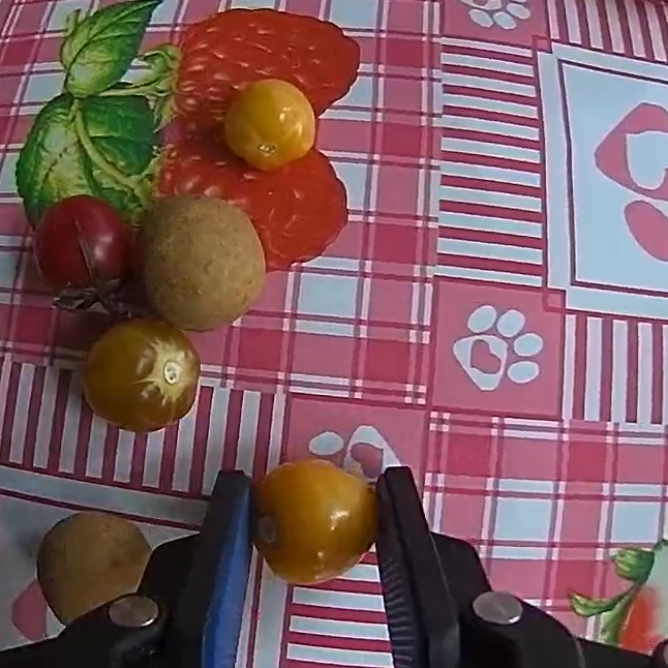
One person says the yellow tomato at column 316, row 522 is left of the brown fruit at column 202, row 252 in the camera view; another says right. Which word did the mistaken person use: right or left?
Left.
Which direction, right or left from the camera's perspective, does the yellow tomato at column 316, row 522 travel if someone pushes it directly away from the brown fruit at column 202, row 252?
Right.
